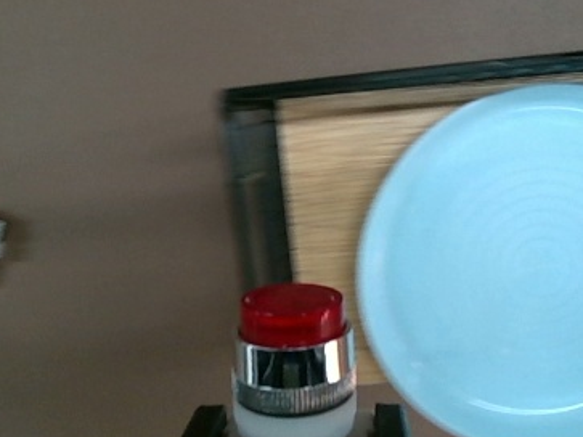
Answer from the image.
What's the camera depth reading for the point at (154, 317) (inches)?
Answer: about 20.1 inches
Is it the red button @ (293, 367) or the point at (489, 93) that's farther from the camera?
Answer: the point at (489, 93)
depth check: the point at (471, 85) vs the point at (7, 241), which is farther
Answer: the point at (7, 241)
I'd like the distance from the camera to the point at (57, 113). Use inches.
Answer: about 19.1 inches
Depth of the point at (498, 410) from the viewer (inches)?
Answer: about 12.6 inches
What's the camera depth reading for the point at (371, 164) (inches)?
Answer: about 12.1 inches
